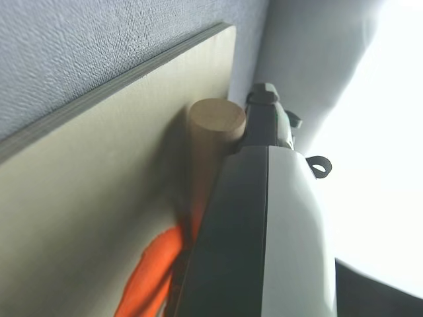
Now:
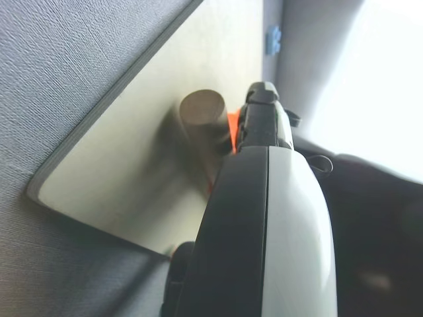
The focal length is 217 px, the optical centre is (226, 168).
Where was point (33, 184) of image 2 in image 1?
moved
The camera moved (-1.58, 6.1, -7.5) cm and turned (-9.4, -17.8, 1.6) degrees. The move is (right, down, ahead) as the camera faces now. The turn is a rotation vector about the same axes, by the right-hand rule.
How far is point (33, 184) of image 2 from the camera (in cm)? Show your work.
Same point in image 1: it moved, so can't triangulate
Depth by eye ≈ 7.8 cm
